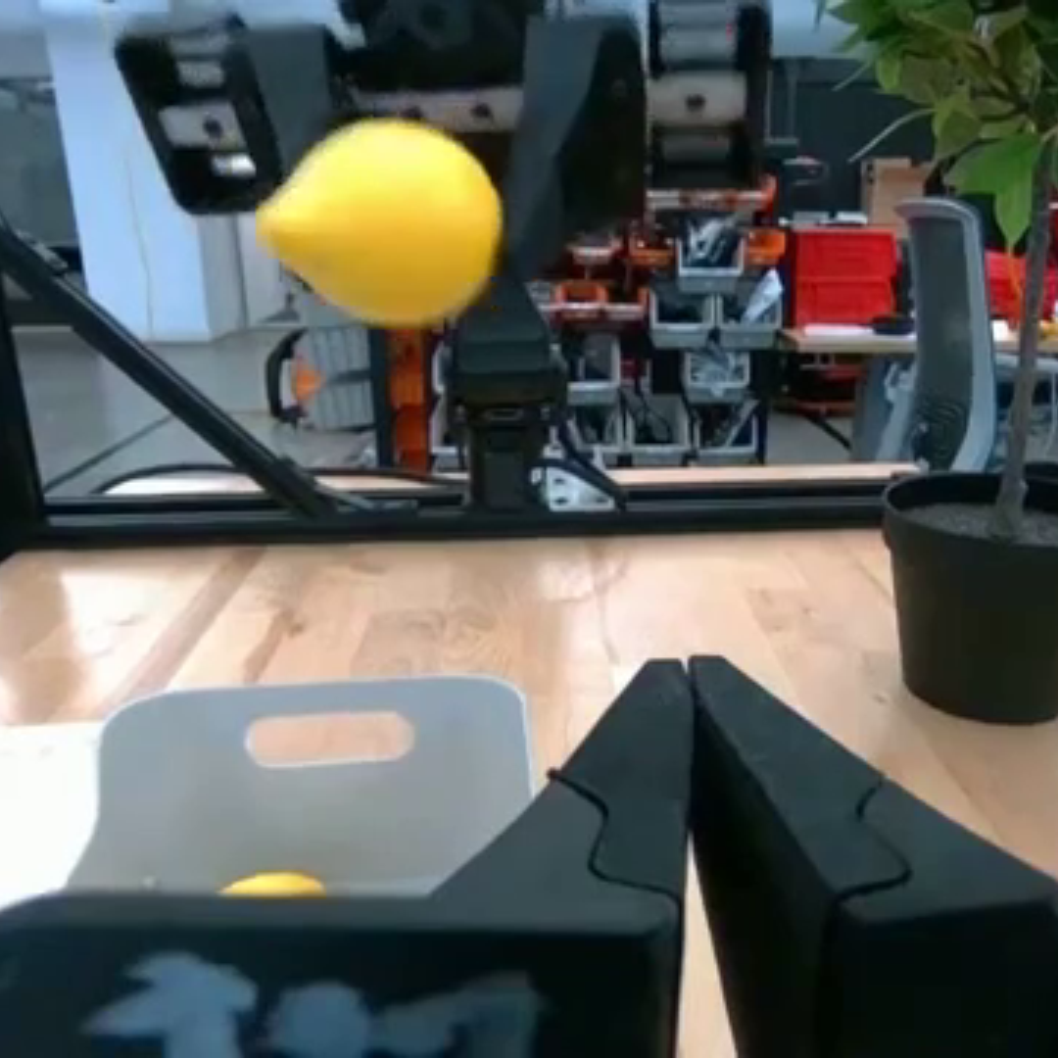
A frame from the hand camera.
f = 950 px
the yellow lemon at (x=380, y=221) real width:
4.6cm
